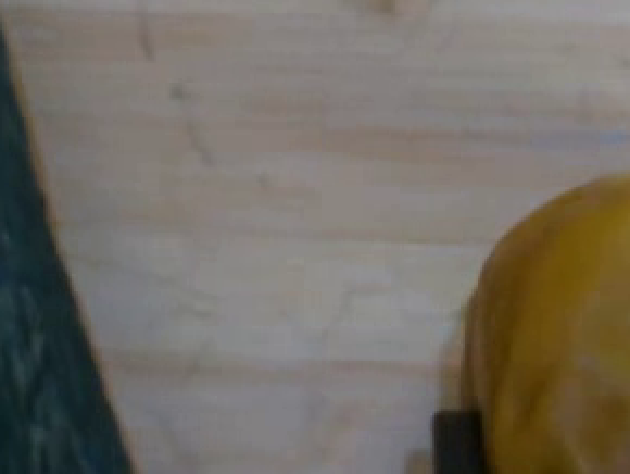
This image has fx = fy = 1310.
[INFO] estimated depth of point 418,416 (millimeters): 259
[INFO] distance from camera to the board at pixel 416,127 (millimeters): 277
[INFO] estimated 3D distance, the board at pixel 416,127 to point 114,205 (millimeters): 66
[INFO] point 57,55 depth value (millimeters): 294
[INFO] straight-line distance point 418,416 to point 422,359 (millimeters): 11
